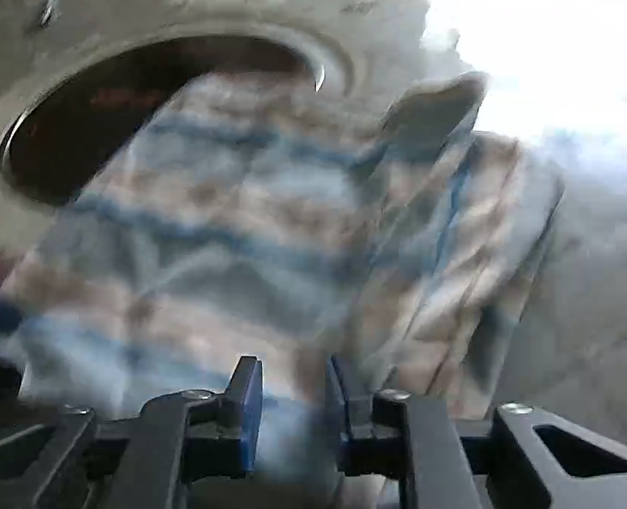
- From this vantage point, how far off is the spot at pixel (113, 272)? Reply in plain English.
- Looks like 0.233 meters.
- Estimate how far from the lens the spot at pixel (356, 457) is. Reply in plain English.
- About 0.096 meters.
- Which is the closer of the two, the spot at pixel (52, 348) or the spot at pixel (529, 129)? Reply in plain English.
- I'd say the spot at pixel (52, 348).
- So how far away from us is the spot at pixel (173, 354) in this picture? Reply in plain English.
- Estimated at 0.203 meters.
